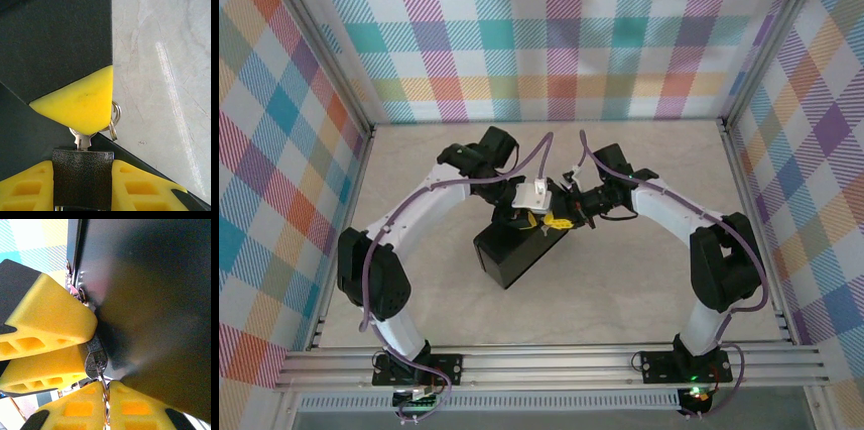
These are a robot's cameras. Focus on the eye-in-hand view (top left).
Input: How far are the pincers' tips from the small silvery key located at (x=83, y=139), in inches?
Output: 0.7 in
